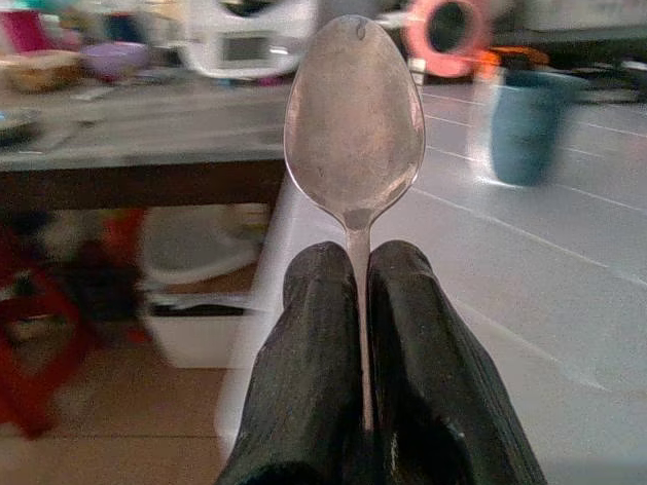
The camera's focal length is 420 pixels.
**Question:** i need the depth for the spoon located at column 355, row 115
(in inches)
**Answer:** 4.9 in.

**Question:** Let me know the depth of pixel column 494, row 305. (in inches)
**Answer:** 9.4 in.

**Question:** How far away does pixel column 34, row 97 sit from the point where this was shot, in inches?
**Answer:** 34.5 in.

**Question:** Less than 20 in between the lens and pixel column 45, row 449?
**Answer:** Nope.

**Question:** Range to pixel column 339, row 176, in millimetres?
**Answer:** 123 mm.

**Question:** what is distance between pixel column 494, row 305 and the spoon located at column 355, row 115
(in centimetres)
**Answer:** 16.4 cm.

